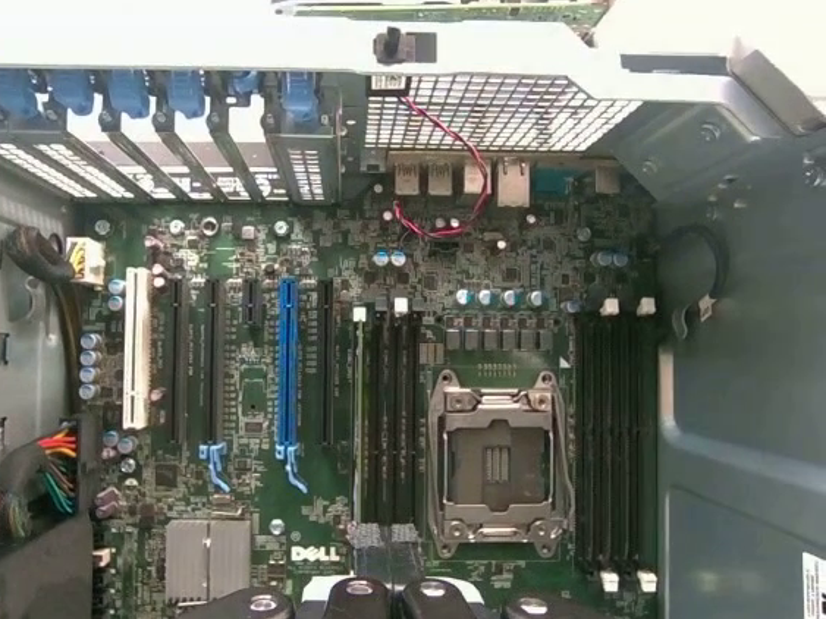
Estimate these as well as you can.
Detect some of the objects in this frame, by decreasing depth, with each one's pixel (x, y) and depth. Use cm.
- black memory slot: [407, 368]; 32.0 cm
- black memory slot: [374, 373]; 31.9 cm
- black memory slot: [326, 363]; 31.2 cm
- black memory slot: [181, 295]; 31.2 cm
- black memory slot: [212, 349]; 31.2 cm
- blue expansion slot: [286, 427]; 31.1 cm
- white expansion slot: [138, 280]; 30.8 cm
- blue plastic latch: [291, 468]; 30.4 cm
- blue plastic latch: [213, 455]; 30.4 cm
- blue plastic latch: [241, 84]; 20.6 cm
- blue plastic latch: [300, 101]; 20.5 cm
- blue plastic latch: [74, 90]; 20.3 cm
- blue plastic latch: [128, 90]; 20.2 cm
- blue plastic latch: [185, 88]; 20.2 cm

